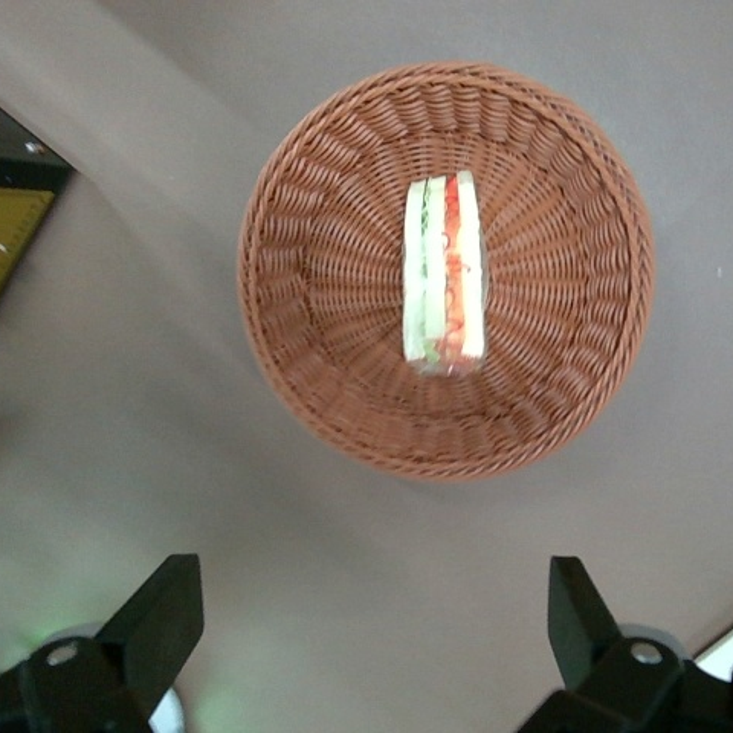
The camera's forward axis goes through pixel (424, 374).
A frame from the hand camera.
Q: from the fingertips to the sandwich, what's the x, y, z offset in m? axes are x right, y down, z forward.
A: 0.023, -0.115, 0.209
